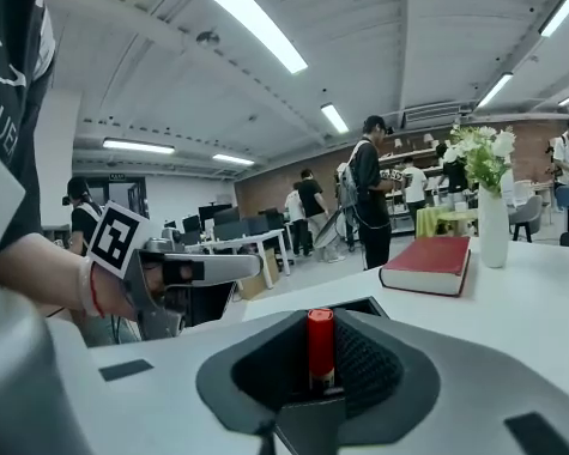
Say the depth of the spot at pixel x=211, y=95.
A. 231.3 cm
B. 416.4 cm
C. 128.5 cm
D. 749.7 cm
A
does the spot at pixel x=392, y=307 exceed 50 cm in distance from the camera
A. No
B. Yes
A
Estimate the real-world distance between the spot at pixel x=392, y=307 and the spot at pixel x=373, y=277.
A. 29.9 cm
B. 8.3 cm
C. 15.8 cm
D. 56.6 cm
C
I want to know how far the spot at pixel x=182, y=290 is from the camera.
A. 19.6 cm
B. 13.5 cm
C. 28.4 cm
A
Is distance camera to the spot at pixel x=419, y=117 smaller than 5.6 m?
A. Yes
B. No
A
